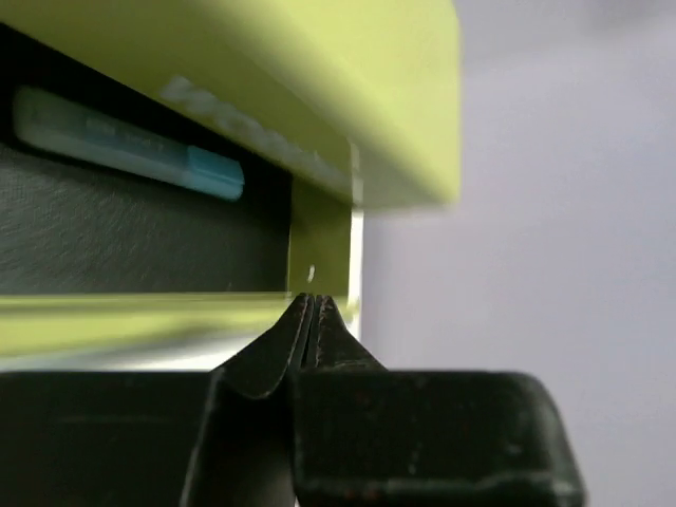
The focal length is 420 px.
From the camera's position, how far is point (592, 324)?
51.8 centimetres

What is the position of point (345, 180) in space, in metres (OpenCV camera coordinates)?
(0.009, -0.043, 0.229)

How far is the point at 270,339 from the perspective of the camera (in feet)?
0.325

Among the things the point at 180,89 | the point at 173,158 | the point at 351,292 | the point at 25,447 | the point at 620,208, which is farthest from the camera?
the point at 620,208

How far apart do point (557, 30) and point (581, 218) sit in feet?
0.842

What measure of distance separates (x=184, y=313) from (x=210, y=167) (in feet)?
0.324

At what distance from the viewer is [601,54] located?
21.95 inches

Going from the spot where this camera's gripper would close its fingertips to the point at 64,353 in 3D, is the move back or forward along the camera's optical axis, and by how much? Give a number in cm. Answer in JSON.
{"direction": "back", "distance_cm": 2.8}

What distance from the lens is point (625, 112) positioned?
53.4cm

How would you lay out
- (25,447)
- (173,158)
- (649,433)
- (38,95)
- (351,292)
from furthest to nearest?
1. (649,433)
2. (351,292)
3. (173,158)
4. (38,95)
5. (25,447)

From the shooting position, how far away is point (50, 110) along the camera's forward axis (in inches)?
6.25

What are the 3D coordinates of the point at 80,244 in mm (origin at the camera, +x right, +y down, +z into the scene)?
(-110, -6, 182)

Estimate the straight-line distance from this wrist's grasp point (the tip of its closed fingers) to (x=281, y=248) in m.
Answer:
0.167

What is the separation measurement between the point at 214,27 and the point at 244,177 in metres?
0.171

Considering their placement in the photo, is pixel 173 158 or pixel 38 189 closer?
pixel 38 189

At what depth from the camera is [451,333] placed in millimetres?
600

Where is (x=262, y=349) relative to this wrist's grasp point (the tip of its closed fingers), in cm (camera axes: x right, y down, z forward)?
(-1.0, 0.4, -5.7)

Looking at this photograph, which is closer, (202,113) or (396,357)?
(202,113)

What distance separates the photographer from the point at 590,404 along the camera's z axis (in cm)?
50.7

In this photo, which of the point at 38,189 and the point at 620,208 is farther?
the point at 620,208

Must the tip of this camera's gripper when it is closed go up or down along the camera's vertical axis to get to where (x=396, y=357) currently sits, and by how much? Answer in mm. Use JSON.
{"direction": "down", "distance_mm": 136}

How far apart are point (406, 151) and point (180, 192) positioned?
0.124 m

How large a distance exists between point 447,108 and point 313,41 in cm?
15.2

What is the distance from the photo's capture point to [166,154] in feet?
0.669

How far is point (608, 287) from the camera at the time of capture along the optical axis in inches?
20.28

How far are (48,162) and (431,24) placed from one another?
0.662ft

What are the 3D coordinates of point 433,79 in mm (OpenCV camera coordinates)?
(57, -99, 229)
